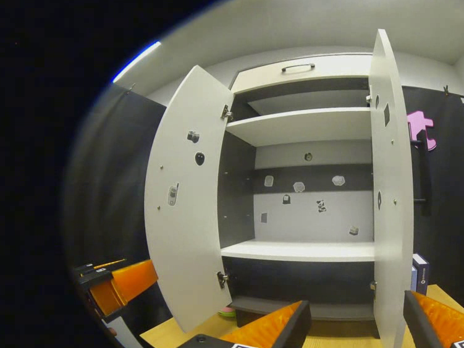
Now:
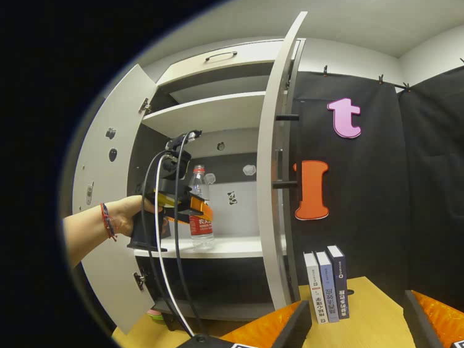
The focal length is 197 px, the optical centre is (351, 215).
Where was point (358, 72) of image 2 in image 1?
[422, 83]
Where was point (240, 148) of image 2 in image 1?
[328, 159]
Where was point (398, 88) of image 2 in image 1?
[463, 99]
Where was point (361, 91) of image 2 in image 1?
[430, 103]
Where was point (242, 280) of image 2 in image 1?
[321, 282]
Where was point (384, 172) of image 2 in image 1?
[461, 183]
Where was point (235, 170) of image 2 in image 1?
[324, 180]
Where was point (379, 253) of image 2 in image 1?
[453, 262]
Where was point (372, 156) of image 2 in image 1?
[449, 168]
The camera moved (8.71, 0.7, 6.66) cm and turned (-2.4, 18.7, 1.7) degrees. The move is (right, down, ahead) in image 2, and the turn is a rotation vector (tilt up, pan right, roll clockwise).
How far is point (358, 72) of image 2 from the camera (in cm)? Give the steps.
Same point in image 1: (422, 83)
Lens distortion: too large to triangulate
Estimated depth ≈ 114.8 cm
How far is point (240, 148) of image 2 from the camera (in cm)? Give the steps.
Same point in image 1: (328, 159)
Lens distortion: too large to triangulate
Estimated depth ≈ 66.7 cm
